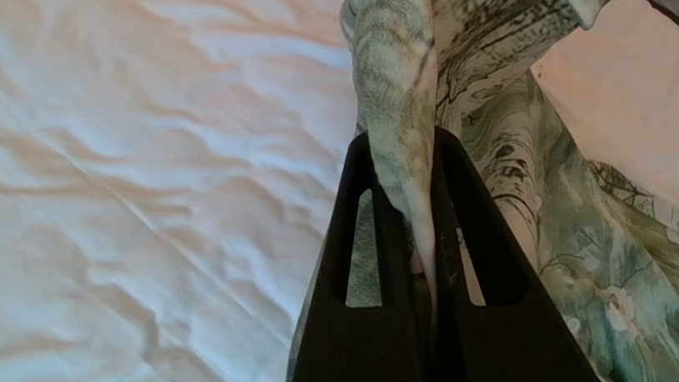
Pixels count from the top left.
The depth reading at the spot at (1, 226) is forty centimetres.
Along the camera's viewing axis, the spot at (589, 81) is fifty-three centimetres out.
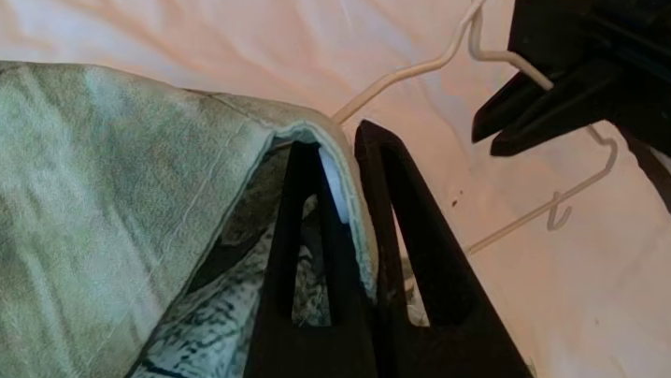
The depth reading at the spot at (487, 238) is forty-four centimetres.
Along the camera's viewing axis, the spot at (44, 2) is thirty-eight centimetres out.
